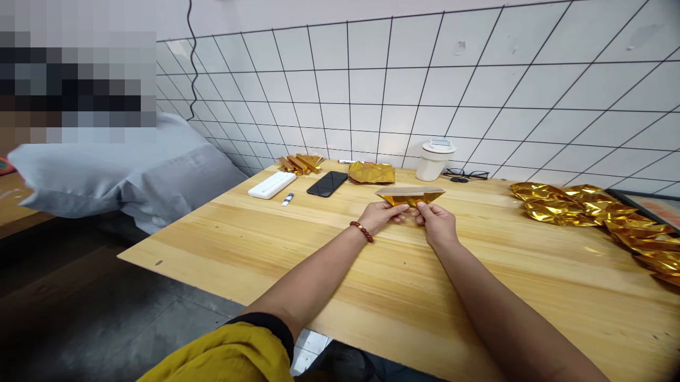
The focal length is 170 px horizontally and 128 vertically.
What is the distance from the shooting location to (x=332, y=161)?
2.262 ft

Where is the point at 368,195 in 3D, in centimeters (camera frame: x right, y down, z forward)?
(8.4, 1.7, 48.7)

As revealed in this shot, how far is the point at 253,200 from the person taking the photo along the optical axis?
506 mm

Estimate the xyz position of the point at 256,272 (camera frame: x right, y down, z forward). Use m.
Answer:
(-0.154, 0.201, 0.324)

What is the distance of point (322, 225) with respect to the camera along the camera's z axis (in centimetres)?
39.3

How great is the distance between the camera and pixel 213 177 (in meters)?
0.647

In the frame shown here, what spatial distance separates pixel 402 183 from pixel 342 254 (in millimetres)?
360

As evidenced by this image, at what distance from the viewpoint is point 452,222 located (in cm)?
31.1

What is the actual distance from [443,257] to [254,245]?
1.239 ft

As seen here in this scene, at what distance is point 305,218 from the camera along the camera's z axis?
16.54 inches

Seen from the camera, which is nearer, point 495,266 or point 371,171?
point 495,266

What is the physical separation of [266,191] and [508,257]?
1.997ft

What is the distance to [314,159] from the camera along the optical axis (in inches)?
28.51

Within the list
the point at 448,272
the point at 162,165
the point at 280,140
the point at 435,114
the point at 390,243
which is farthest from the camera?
the point at 280,140

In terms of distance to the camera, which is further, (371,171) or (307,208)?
(371,171)

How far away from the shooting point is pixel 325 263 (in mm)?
270

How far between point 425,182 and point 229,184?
74.8cm

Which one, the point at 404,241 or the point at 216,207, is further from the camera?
the point at 216,207

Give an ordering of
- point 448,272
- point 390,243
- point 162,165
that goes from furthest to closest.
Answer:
point 162,165 > point 390,243 > point 448,272

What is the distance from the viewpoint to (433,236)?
30.5 centimetres

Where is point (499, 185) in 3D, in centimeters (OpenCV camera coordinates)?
(51.9, -2.3, 50.3)

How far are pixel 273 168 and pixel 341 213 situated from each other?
40.3 cm

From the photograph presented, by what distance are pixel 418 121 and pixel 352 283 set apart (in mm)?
564
